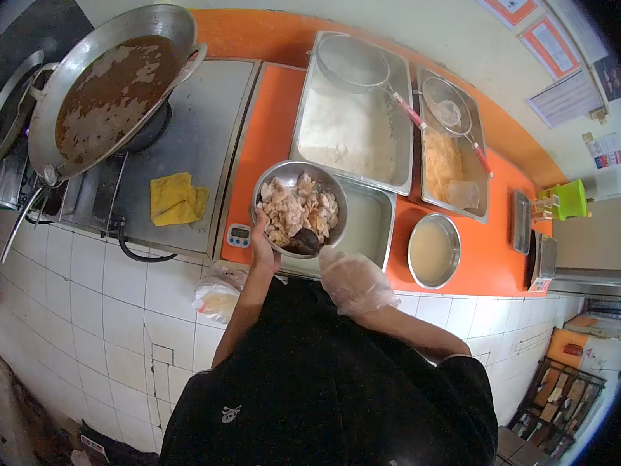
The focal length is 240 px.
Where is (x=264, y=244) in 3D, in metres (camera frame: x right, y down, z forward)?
(-0.082, 0.021, 0.424)

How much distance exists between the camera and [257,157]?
64.0 cm

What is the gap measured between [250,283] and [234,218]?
26.2 centimetres

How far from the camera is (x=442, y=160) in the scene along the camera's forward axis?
763 millimetres

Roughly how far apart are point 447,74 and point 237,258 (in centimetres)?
99.3

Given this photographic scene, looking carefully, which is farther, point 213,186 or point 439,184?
point 439,184

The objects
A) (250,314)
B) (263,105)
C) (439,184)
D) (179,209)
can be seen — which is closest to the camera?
(250,314)

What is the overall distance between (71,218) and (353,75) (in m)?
1.074

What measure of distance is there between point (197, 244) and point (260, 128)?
0.381 meters

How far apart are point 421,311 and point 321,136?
63.51 inches

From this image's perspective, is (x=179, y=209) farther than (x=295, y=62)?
No

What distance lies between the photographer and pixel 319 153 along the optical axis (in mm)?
649

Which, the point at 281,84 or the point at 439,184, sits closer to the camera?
the point at 281,84

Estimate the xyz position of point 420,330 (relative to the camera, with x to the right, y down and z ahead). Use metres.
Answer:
(0.186, 0.162, 0.345)

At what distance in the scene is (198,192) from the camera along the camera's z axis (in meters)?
0.608

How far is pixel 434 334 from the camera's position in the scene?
0.347m

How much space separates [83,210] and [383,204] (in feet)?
3.027

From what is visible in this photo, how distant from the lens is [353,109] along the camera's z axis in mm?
671

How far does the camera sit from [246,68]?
656 millimetres

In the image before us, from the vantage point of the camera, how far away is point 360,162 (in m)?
0.692

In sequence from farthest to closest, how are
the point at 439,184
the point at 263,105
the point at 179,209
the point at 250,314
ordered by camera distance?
the point at 439,184
the point at 263,105
the point at 179,209
the point at 250,314

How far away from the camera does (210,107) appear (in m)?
0.631

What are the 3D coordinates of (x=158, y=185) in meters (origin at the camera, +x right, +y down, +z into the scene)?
(-0.437, -0.140, 0.580)
